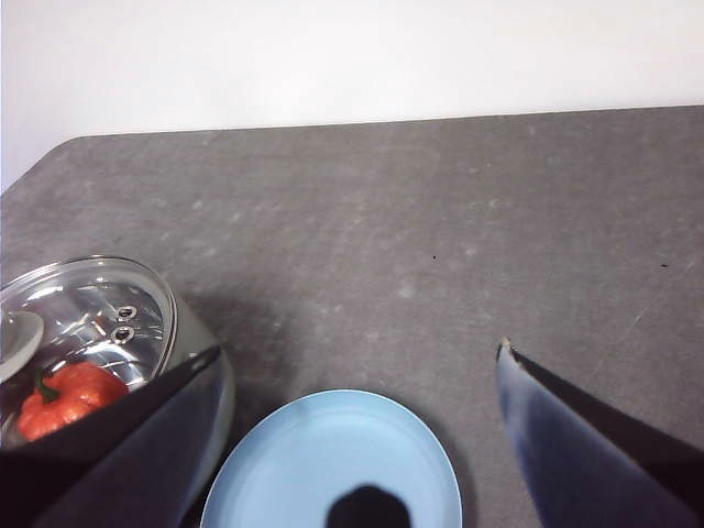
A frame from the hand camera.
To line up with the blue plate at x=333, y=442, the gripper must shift left.
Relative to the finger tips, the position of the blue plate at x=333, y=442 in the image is lower.
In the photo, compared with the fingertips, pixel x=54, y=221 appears higher.
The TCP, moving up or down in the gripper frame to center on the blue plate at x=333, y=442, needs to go 22.8 cm down.
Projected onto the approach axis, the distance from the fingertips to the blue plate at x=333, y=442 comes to 22.8 cm.
